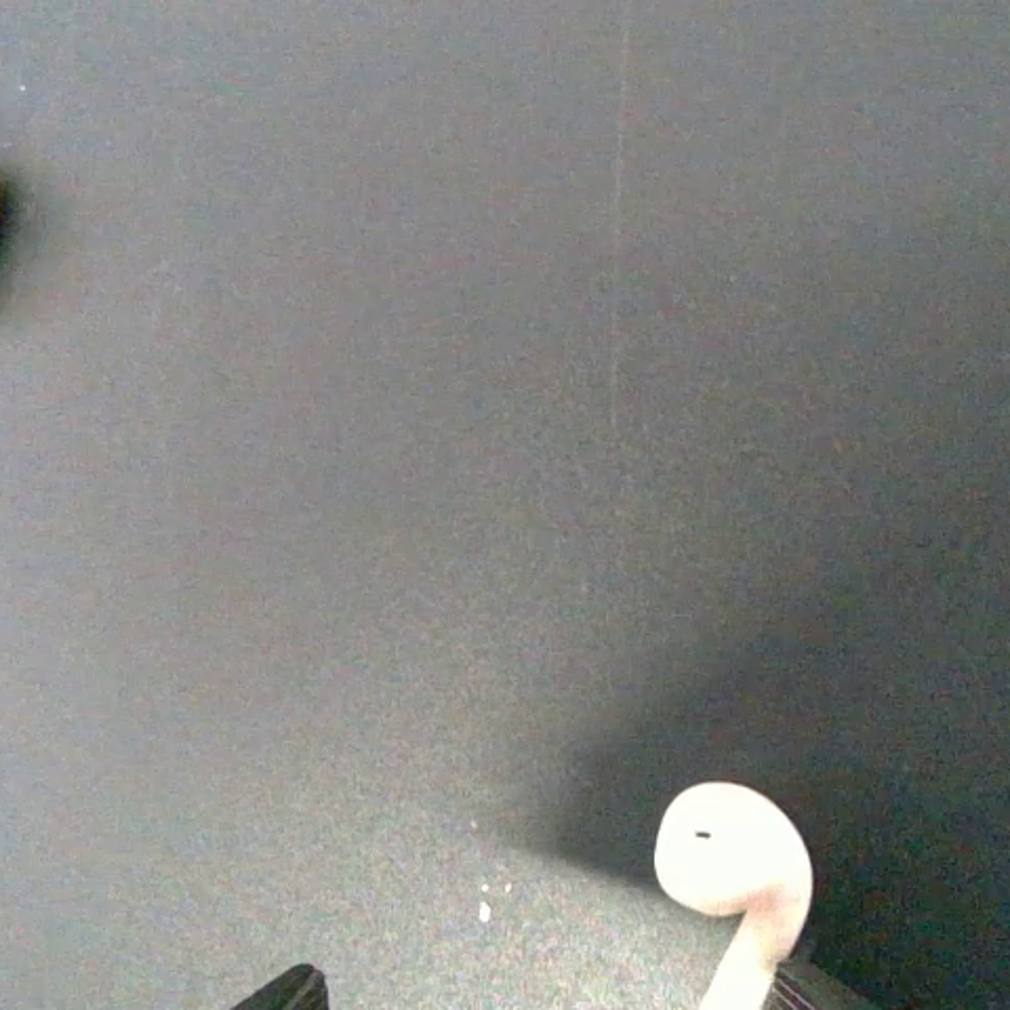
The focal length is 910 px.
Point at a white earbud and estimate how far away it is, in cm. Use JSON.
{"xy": [731, 857], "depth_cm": 11.3}
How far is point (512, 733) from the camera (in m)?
0.135
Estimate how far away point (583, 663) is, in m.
0.130
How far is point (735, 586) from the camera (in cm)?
11.9
